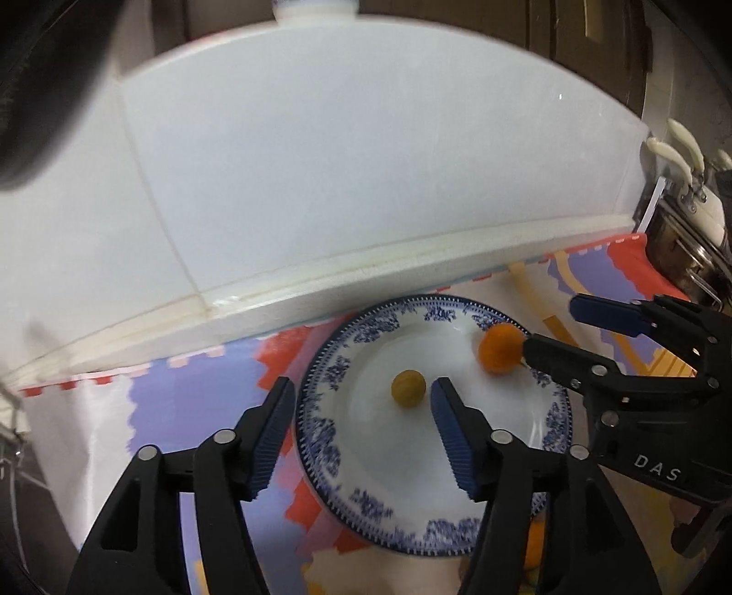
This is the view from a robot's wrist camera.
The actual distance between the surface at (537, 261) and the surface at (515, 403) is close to 7.6 inches.
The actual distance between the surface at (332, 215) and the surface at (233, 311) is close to 4.5 inches.
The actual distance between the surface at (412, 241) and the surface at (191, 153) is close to 7.7 inches.
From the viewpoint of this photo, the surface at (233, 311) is 8.7 inches away.
